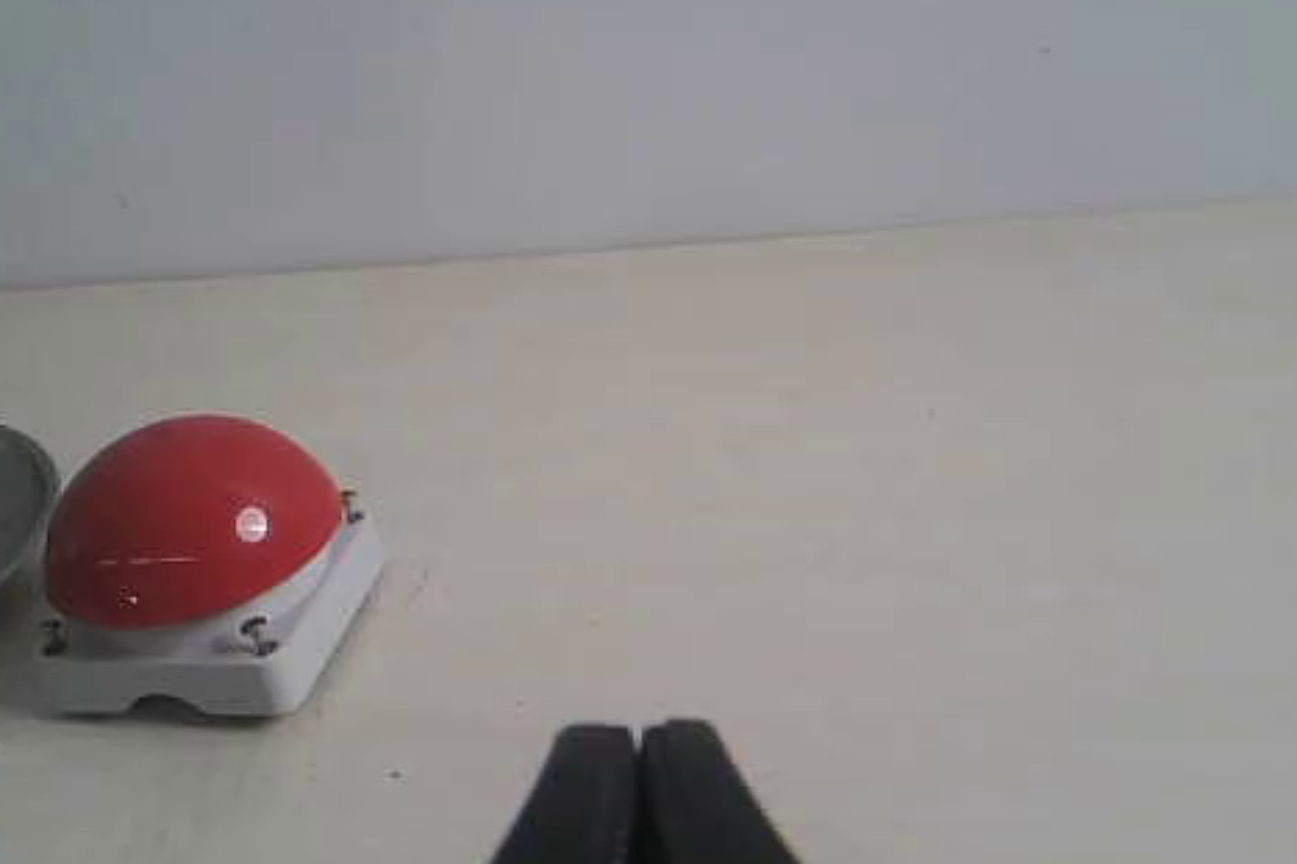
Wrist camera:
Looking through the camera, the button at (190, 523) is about 401 millimeters away.
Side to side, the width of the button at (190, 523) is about 102 millimeters.
